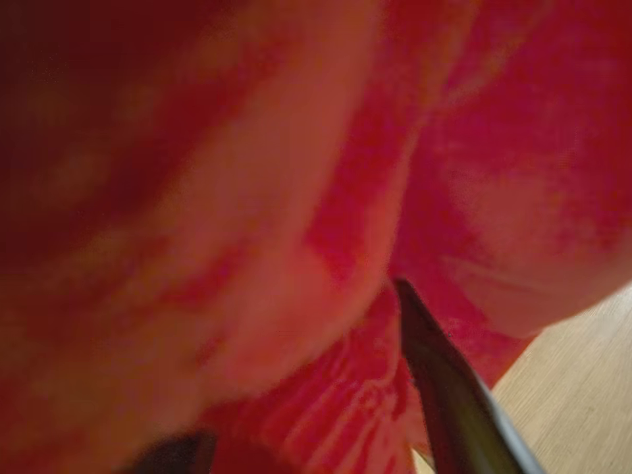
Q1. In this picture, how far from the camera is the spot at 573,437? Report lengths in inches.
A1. 20.8 in

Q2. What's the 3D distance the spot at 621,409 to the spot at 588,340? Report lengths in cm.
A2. 15.3 cm

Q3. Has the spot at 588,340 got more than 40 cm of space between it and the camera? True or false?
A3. True

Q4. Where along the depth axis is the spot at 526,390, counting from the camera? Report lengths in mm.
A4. 601 mm

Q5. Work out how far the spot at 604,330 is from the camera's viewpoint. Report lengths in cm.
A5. 69.3 cm

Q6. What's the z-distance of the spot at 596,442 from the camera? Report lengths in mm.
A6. 519 mm

